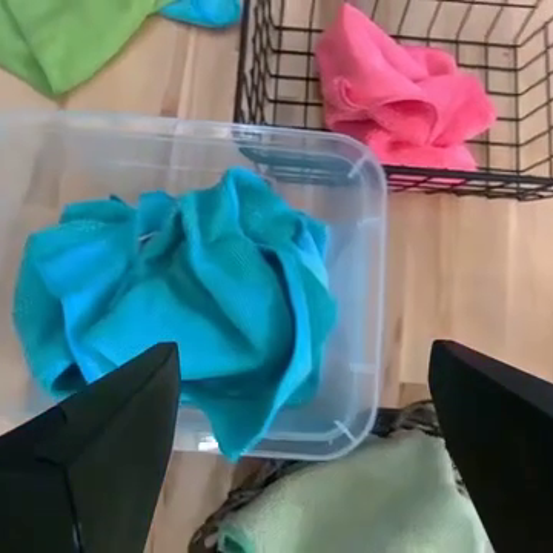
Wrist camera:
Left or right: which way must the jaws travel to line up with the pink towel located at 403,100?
right
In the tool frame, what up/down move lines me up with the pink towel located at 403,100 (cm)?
4.8 cm up
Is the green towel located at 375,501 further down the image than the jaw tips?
yes
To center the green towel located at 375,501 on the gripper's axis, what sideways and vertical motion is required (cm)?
5.6 cm to the right; 17.7 cm down
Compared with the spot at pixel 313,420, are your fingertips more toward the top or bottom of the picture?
top
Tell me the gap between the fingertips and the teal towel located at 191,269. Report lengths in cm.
approximately 20.2 cm
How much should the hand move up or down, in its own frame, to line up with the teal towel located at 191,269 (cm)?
4.7 cm down
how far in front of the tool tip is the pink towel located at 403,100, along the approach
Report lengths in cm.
approximately 30.6 cm
